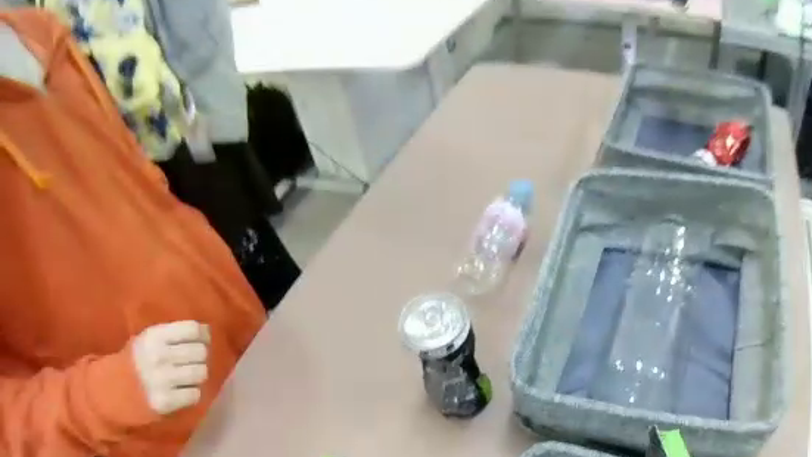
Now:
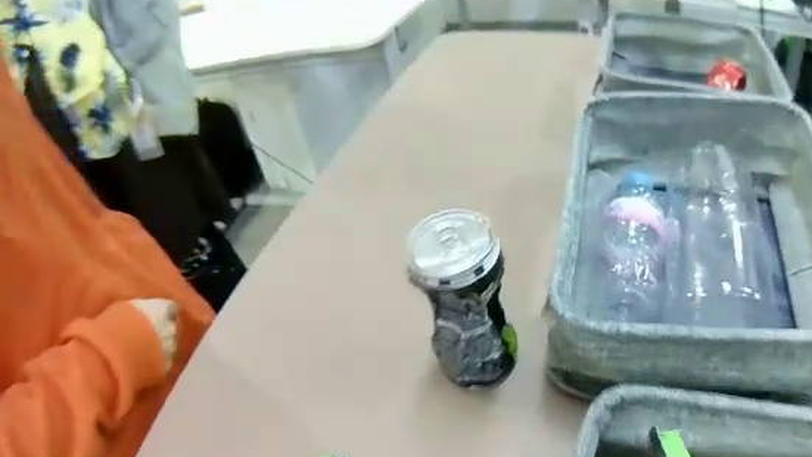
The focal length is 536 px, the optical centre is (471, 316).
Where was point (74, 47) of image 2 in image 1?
[131, 59]
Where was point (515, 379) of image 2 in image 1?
[486, 414]
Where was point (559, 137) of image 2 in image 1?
[564, 190]
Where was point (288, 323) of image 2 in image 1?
[315, 347]
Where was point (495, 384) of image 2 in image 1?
[471, 416]
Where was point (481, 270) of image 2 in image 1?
[452, 347]
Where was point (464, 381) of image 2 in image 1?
[446, 412]
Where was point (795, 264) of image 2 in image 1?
[743, 340]
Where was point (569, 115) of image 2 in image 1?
[576, 166]
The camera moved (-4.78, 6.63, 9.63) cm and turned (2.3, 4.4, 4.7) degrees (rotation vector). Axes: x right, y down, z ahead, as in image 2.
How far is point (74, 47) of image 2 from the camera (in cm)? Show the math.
Match in image 1: (131, 59)
Lens distortion: too large to triangulate
Estimated depth ≈ 65.8 cm
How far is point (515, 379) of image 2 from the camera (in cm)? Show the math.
Match in image 1: (486, 414)
Lens distortion: small
Without the rotation = (486, 414) rotated by (-2.3, -4.4, -4.7) degrees = (454, 437)
Disparity in x = 454 - 515 = -61 px
Pixels from centre = 454 - 471 = -17 px
Depth = (focal length · move right - pixels from centre · move ahead) / disparity = (536 · (-4.78) - (-17) · 9.63) / (-61) = (-2562.08 - (-163.71)) / (-61) = -2398.37 / (-61) = 39.3 cm
